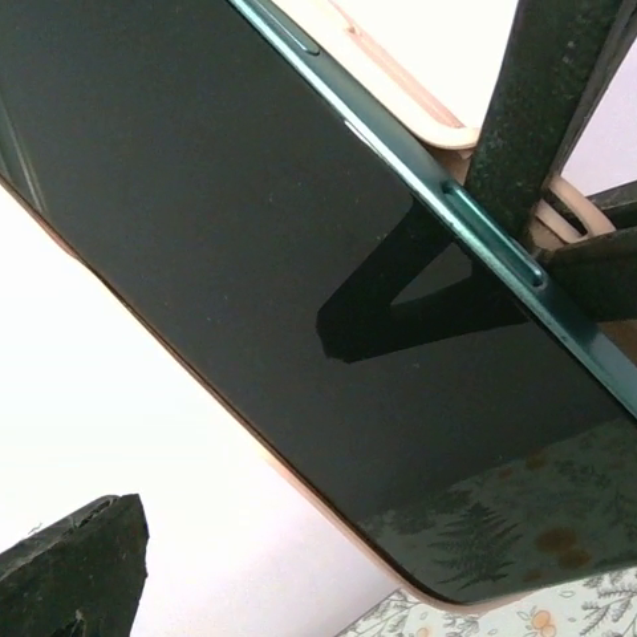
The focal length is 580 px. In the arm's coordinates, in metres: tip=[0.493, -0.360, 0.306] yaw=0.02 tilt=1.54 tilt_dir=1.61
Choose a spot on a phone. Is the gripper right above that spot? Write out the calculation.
Phone: pixel (190, 145)
Spot straight below the gripper: (474, 609)
Error right in the image ≈ 0.004 m
Error up in the image ≈ 0.018 m
Image right, in the arm's axes = (cos(yaw), sin(yaw)) = (cos(0.02), sin(0.02)) = (1.000, 0.020)
Image up, in the arm's axes = (-sin(yaw), cos(yaw)) = (-0.020, 1.000)
Move = error right × image right + error up × image up = 0.004 × (1.000, 0.020) + 0.018 × (-0.020, 1.000) = (0.004, 0.018) m
Target = tip + move = (0.493, -0.360) + (0.004, 0.018) = (0.497, -0.342) m
Length of the move = √(0.004² + 0.018²) = 0.018 m
Lined up (within 0.02 m)? 0.018 < 0.02, so yes
